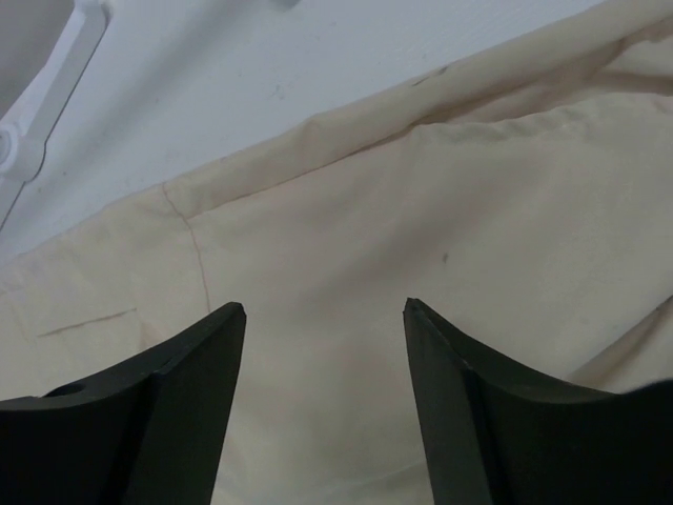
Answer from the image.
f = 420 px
Measured from the camera, the farther of the point at (151, 73) and the point at (51, 209) is the point at (51, 209).
Measured from the camera, the farther of the point at (478, 407) and the point at (393, 169) is the point at (393, 169).
Measured from the camera, the farther of the point at (370, 46) and the point at (619, 374) is the point at (370, 46).
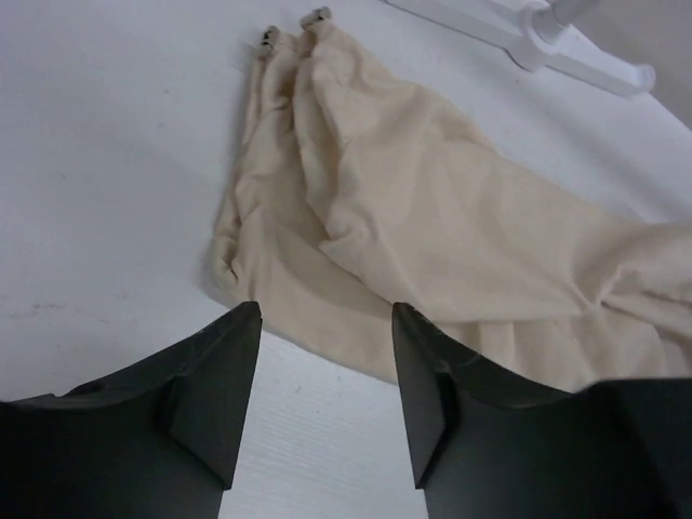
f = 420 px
Measured from the camera, the farther of the point at (290, 17) and the point at (127, 84) is the point at (290, 17).
Measured from the camera, the farther of the point at (100, 245) and the point at (664, 358) is the point at (664, 358).
Measured from the camera, the farther of the point at (623, 127) and the point at (56, 226) is the point at (623, 127).
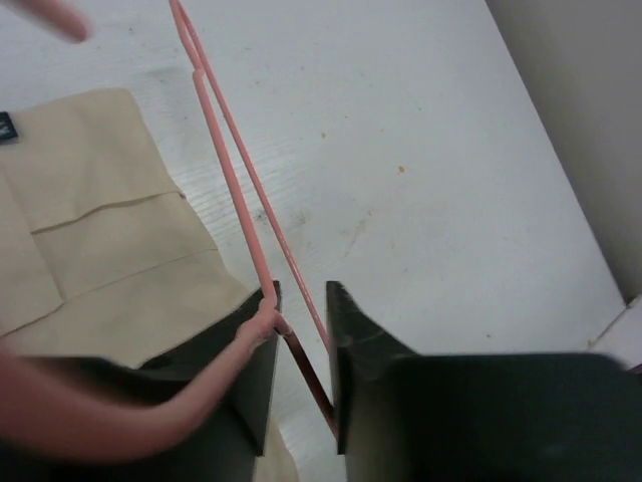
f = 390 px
Measured from the camera, the farther of the point at (403, 98) and the point at (308, 213) is the point at (403, 98).
Measured from the camera, the farther of the point at (344, 420) and the point at (601, 325) is the point at (601, 325).
Measured from the camera, the farther of the point at (370, 52) and the point at (135, 309) is the point at (370, 52).
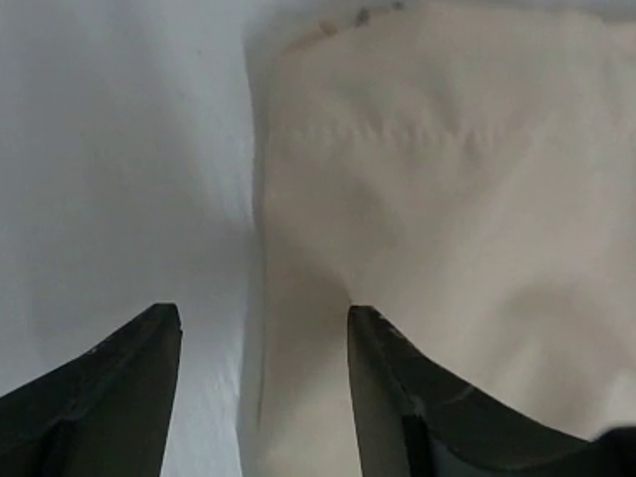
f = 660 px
Measured from the camera, the farther of the point at (603, 459) and the point at (302, 351) is the point at (302, 351).
Measured from the camera, the farther of the point at (125, 229) and the point at (363, 382) is the point at (125, 229).
Measured from the camera, the farther of the point at (477, 116) and the point at (32, 29) is the point at (477, 116).
